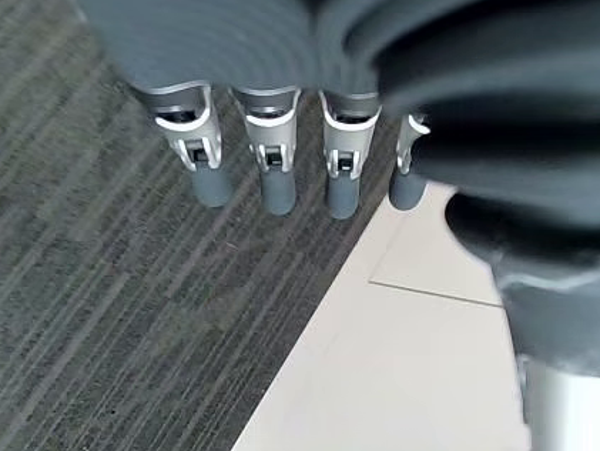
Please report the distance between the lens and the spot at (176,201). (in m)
About 0.694 m.

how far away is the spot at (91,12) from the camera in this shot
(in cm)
Estimated at 8.0 cm.

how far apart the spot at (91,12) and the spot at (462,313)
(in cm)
That's roughly 59.9 cm.

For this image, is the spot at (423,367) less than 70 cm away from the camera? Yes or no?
Yes.

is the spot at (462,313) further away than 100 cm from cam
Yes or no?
No.

